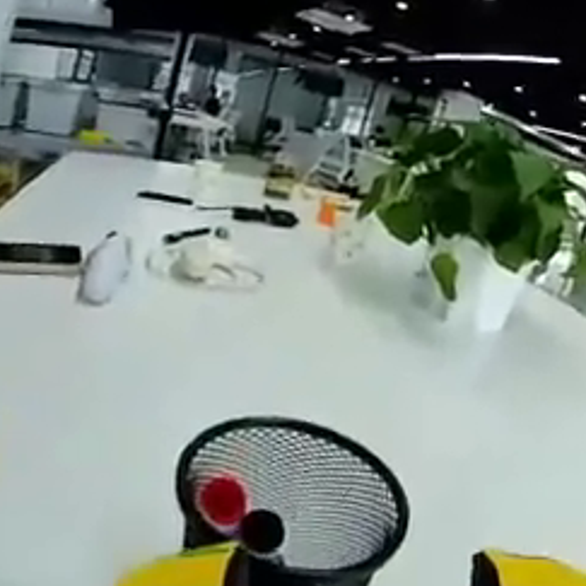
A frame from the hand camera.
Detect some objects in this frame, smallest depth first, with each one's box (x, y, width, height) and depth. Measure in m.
red marker: [195, 475, 53, 58]; 0.144 m
white computer mouse: [77, 232, 56, 74]; 0.503 m
white cable: [147, 236, 118, 56]; 0.637 m

